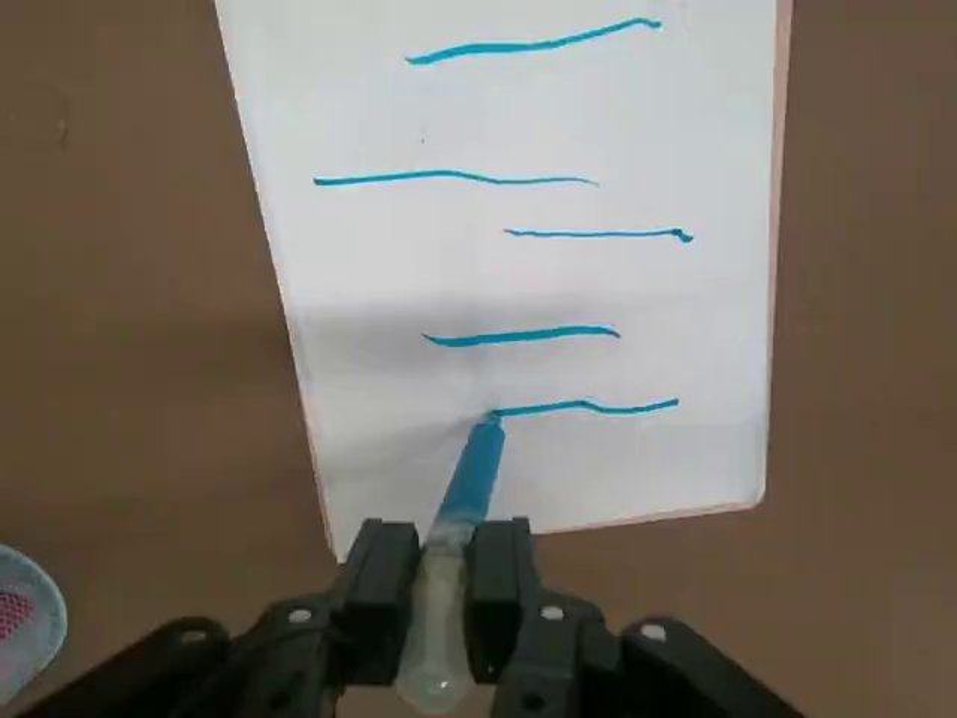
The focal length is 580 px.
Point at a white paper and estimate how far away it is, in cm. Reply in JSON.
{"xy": [598, 284], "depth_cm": 25.8}
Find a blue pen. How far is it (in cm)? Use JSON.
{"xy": [470, 480], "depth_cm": 19.3}
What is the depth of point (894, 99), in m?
0.251
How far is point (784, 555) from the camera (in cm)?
31.0
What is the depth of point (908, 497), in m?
0.308
